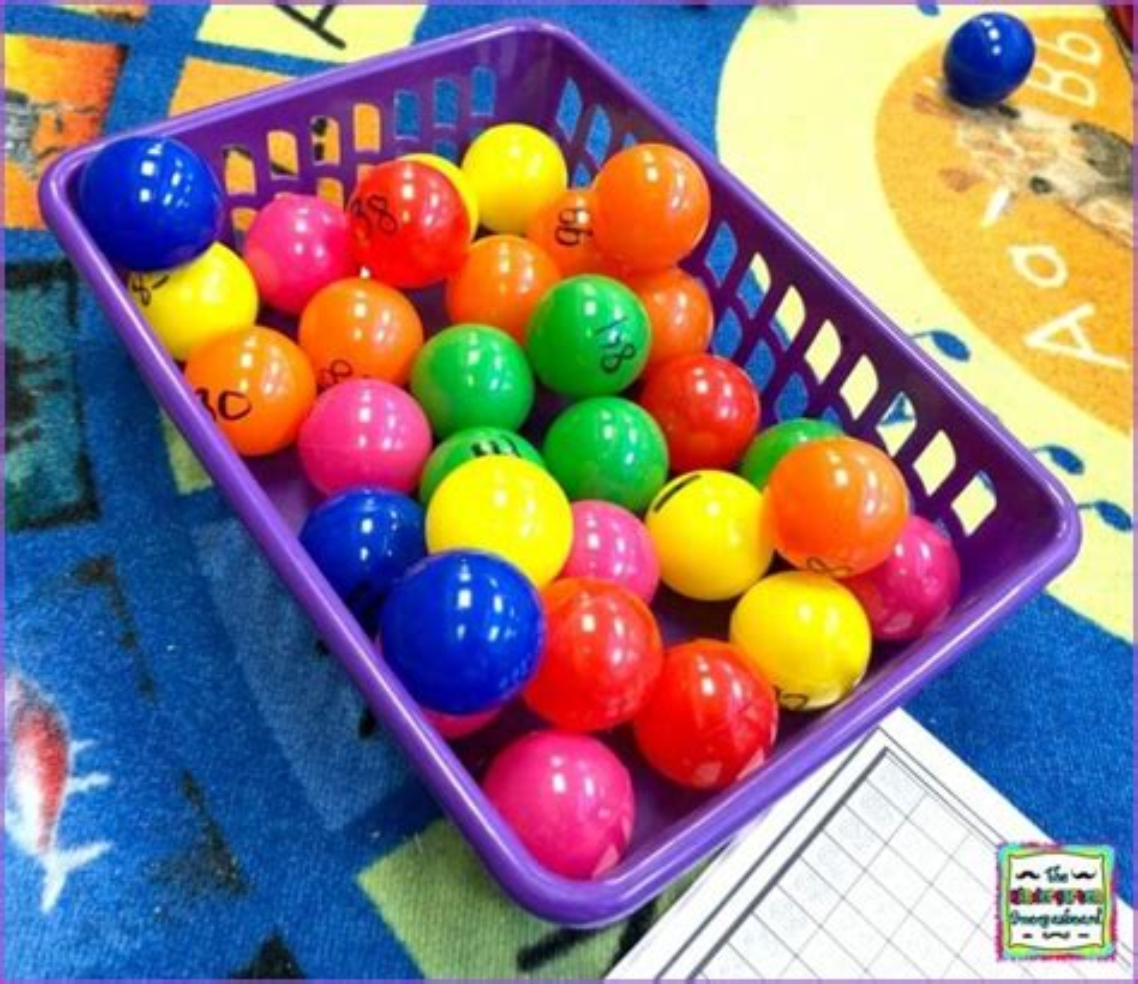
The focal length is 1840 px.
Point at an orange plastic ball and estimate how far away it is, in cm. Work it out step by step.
Pixel: (836, 507)
Edges: (767, 519), (906, 493)
Size in the image = sqrt((906 - 767)^2 + (519 - 493)^2) = 141 px
Physical size: about 5.5 cm
Depth = focal length * physical size / size in the image = 1840 * 5.5 / 141 = 71.8 cm
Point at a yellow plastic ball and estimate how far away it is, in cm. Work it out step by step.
Pixel: (502, 514)
Edges: (435, 493), (572, 538)
Size in the image = sqrt((572 - 435)^2 + (538 - 493)^2) = 144 px
Physical size: about 5.6 cm
Depth = focal length * physical size / size in the image = 1840 * 5.6 / 144 = 71.6 cm
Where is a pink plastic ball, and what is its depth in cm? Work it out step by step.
Pixel: (565, 800)
Edges: (510, 745), (620, 858)
Size in the image = sqrt((620 - 510)^2 + (858 - 745)^2) = 158 px
Physical size: about 5.7 cm
Depth = focal length * physical size / size in the image = 1840 * 5.7 / 158 = 66.4 cm
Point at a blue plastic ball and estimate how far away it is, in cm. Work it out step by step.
Pixel: (462, 632)
Edges: (397, 675), (531, 584)
Size in the image = sqrt((531 - 397)^2 + (675 - 584)^2) = 162 px
Physical size: about 5.7 cm
Depth = focal length * physical size / size in the image = 1840 * 5.7 / 162 = 64.7 cm
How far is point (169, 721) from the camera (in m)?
0.73
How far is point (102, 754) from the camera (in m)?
0.72
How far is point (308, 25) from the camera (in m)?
1.01
